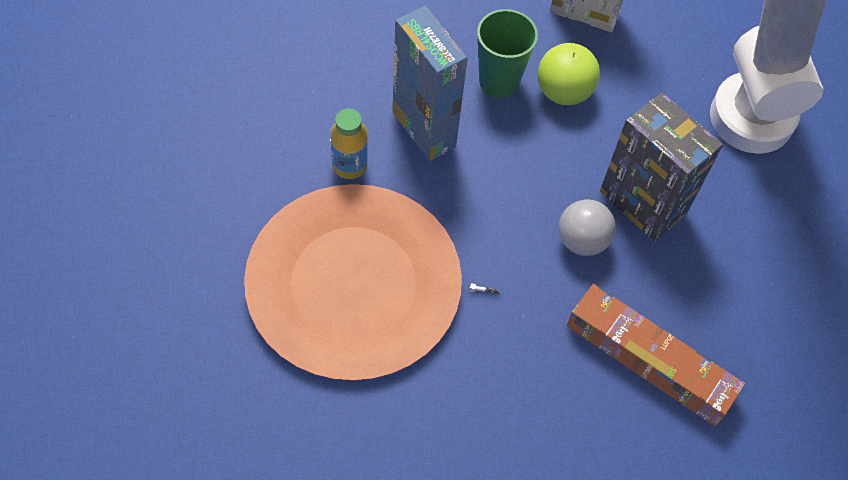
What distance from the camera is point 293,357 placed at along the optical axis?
1.215 metres

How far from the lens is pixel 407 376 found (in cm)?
122.6

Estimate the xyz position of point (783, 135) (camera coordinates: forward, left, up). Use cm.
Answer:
(136.1, -44.9, 13.1)

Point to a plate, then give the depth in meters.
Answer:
(353,282), 1.273 meters

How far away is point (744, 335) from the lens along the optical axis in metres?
1.268

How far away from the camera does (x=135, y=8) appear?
1452 mm

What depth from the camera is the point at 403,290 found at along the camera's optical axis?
127.1 cm

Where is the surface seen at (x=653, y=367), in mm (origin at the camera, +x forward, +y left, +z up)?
(1202, -253, -141)

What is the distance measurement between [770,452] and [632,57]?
1.797 feet

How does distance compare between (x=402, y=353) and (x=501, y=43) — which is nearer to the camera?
(x=402, y=353)

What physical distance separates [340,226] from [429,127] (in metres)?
0.159

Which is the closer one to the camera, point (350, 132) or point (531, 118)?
point (350, 132)

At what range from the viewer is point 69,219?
1.300 m

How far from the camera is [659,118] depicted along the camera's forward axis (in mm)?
1213

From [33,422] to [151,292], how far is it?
192mm

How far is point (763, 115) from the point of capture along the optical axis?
1.319 meters

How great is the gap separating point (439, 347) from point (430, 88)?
0.295m
